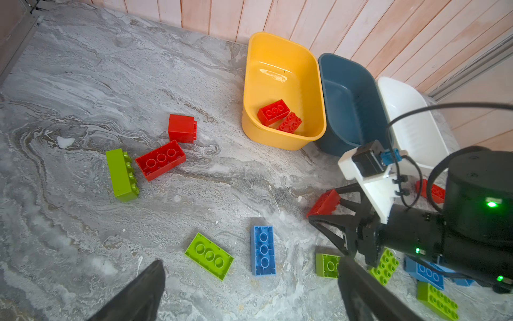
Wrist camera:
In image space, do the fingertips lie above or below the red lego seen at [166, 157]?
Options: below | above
below
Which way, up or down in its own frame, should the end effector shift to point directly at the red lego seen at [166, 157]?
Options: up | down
down
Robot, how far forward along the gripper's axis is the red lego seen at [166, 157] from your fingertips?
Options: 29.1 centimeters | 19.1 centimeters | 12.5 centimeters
19.1 centimeters
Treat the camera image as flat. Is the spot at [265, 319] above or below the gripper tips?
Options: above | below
below
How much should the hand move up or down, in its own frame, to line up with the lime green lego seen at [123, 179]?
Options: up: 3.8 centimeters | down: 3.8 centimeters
down: 3.8 centimeters
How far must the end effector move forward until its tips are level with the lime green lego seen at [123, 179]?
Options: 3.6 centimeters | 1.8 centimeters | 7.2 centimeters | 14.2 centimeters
14.2 centimeters
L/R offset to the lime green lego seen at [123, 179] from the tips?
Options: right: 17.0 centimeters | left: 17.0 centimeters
left: 17.0 centimeters
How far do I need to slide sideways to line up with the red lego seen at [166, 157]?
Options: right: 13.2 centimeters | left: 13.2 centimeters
left: 13.2 centimeters
